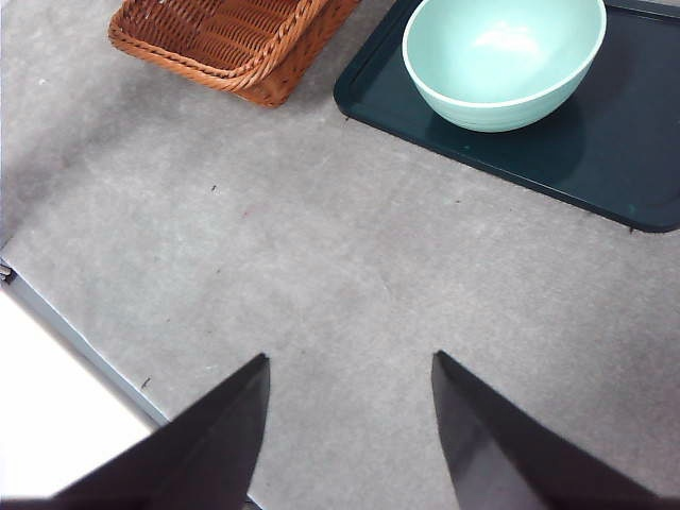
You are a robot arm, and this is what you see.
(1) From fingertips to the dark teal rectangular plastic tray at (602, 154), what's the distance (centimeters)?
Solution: 25.8 cm
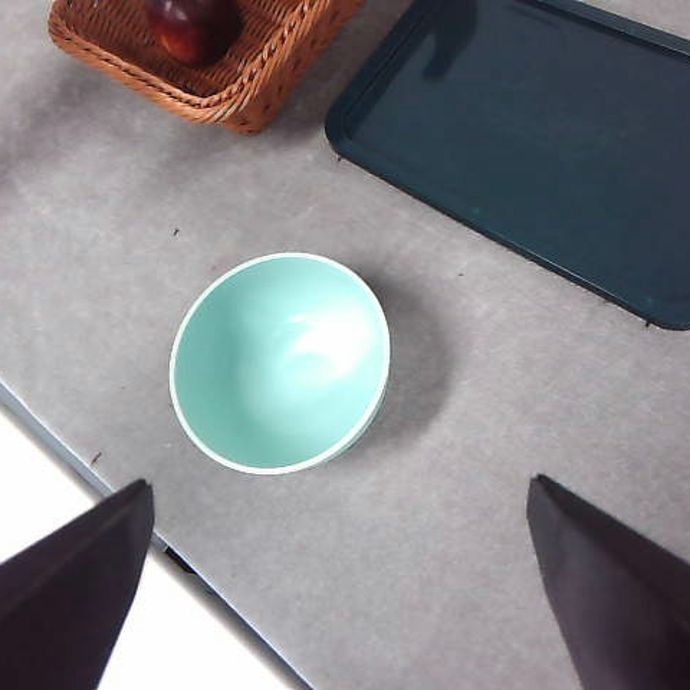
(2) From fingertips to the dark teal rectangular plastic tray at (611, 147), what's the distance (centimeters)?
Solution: 33.2 cm
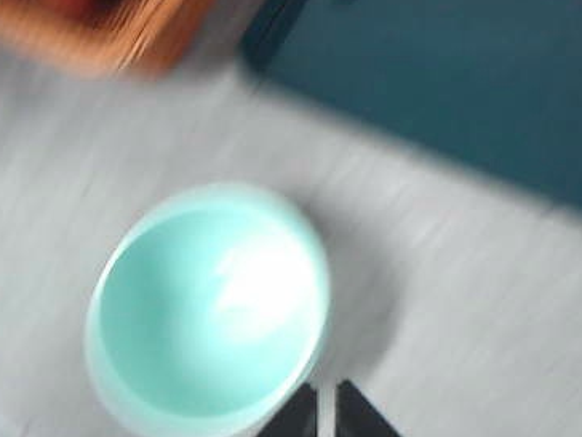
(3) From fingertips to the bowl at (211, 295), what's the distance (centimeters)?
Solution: 28.6 cm
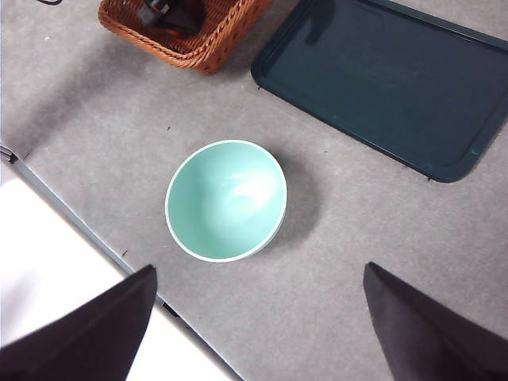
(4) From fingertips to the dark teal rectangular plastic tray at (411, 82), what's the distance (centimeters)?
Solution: 33.1 cm
